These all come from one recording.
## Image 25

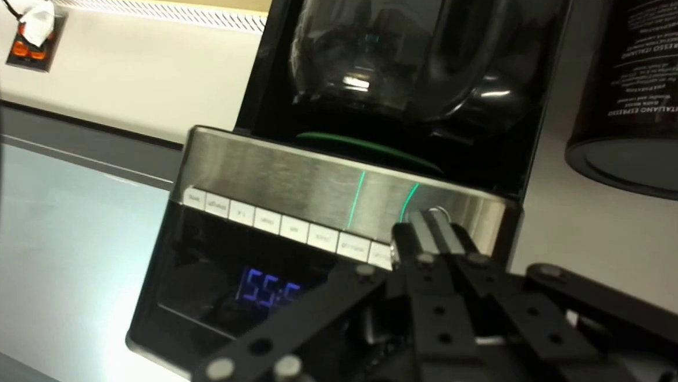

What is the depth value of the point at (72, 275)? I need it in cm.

78.6 cm

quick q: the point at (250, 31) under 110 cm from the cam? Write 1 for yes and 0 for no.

1

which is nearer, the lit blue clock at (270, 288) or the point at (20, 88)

the lit blue clock at (270, 288)

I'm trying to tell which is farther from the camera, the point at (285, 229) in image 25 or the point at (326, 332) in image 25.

the point at (285, 229) in image 25

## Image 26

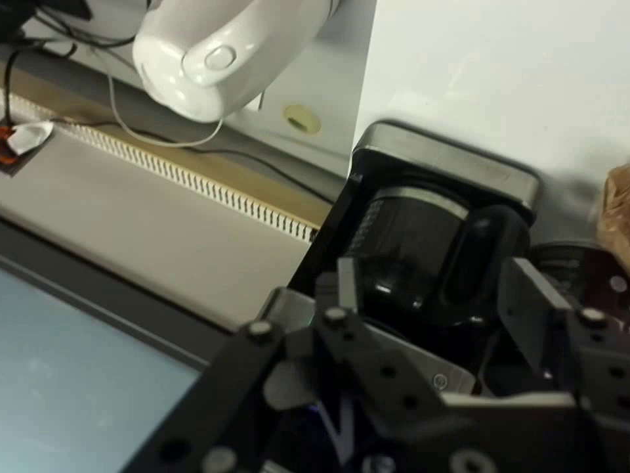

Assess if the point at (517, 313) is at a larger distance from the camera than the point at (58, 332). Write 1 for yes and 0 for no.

0

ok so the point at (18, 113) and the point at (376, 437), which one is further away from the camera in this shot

the point at (18, 113)

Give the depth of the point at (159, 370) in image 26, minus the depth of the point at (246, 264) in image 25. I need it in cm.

58.2 cm

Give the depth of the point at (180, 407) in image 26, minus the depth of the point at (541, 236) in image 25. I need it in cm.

-33.7 cm

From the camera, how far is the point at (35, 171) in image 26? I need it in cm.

86.2 cm

